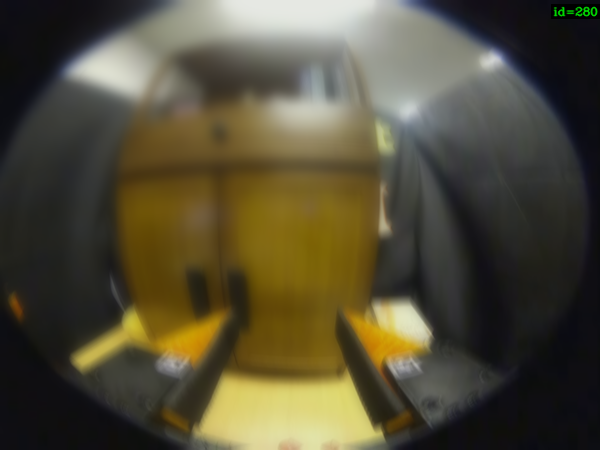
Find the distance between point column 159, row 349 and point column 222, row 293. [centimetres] 28.3 cm
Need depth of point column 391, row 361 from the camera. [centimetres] 6.5 cm
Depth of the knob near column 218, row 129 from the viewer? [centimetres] 28.6 cm
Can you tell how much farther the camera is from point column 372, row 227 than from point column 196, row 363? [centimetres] 24.9 cm
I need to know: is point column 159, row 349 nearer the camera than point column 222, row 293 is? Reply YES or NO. YES
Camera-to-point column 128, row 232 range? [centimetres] 32.1 cm
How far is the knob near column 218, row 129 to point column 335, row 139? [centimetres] 20.0 cm
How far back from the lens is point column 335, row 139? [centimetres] 29.9 cm
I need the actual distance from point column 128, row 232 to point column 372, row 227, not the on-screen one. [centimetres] 49.8 cm
